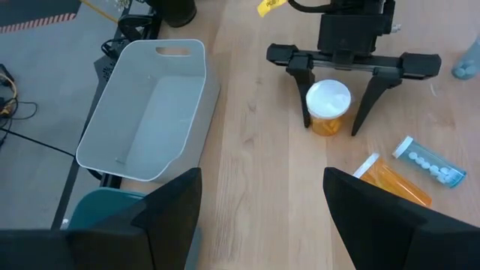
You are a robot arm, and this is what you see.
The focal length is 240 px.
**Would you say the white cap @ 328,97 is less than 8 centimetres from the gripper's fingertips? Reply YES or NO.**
NO

